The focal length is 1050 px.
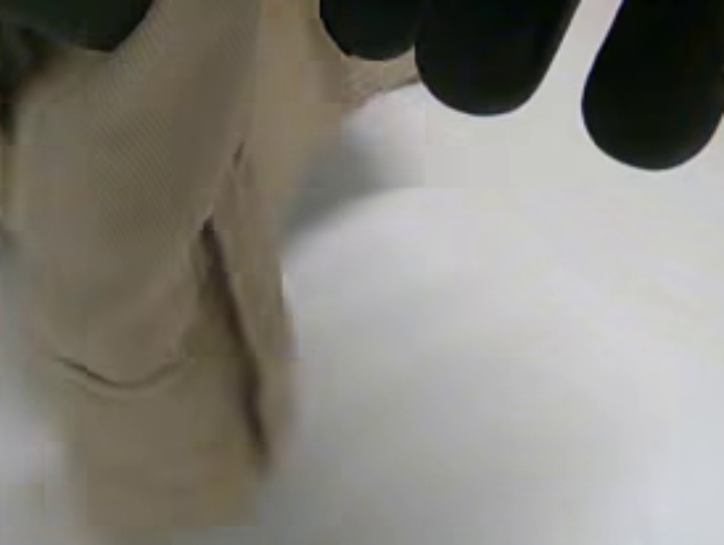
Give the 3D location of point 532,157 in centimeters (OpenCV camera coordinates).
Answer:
(8.2, -5.6, 50.1)

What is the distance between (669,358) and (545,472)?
0.313ft

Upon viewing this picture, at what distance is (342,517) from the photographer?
33.9 centimetres

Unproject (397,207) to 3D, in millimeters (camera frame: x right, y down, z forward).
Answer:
(15, -28, 440)

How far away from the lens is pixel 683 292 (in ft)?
1.55

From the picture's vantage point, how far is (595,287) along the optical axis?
1.485ft

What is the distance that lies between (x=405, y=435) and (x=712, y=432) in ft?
0.42

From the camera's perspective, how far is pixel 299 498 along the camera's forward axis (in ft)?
1.11

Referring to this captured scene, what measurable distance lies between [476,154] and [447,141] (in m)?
0.01

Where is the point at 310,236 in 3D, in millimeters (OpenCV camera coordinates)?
(-21, -15, 415)

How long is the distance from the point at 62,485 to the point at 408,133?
22.9cm

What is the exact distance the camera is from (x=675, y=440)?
0.41 meters

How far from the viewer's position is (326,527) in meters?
0.34

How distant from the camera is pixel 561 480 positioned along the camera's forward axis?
14.74 inches

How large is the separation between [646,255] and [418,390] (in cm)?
15.6

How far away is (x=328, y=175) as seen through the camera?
0.44 m

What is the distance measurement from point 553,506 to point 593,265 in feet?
0.43

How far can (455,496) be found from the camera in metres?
0.36
